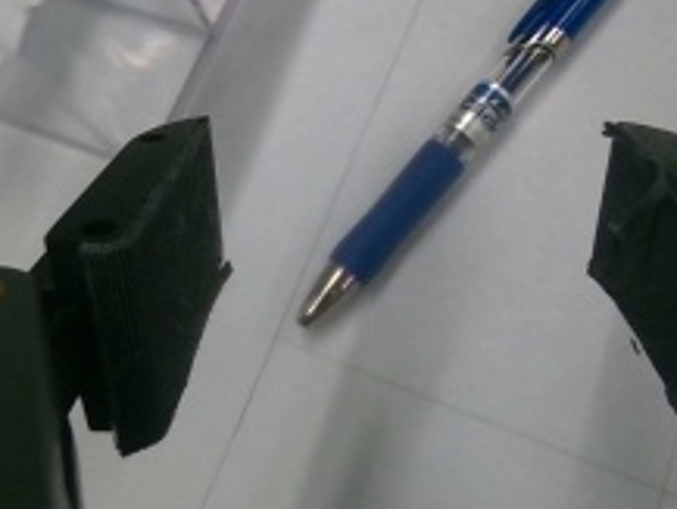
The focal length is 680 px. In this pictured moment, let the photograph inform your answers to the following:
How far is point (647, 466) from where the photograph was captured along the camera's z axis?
14.5 cm

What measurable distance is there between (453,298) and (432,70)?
0.204ft

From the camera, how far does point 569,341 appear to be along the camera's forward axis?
0.508 feet

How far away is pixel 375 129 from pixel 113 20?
0.279 feet

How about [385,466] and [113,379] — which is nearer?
[113,379]

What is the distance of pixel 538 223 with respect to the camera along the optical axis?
0.163m

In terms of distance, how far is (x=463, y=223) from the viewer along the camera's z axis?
6.54 inches

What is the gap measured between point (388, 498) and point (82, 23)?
156 millimetres

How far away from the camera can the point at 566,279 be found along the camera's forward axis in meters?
0.159

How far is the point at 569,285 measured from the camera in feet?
0.519

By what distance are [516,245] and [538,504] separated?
5.9 centimetres

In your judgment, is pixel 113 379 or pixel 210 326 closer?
pixel 113 379

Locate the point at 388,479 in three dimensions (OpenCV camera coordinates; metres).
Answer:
(0.011, 0.050, 0.153)

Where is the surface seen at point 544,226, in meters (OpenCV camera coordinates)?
(0.050, -0.007, 0.163)

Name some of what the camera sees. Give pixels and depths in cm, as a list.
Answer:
- pen (485,113): 16.5 cm

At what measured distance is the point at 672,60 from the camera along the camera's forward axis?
0.555 feet

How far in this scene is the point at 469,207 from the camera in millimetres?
167
